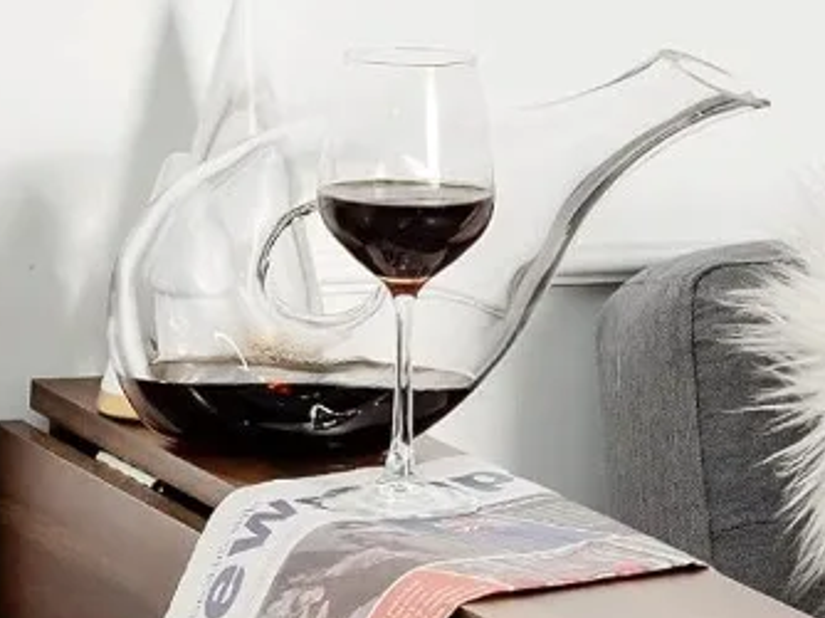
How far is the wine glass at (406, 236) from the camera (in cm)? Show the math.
Edges: (403, 49), (403, 505)
Actual size ≈ 24.8 cm
Size in the image = 505 − 49 = 456 px
Focal length ≈ 6860 px
Distance from the camera = focal length × actual size / size in the image = 6860 × 24.8 / 456 = 373.1 cm
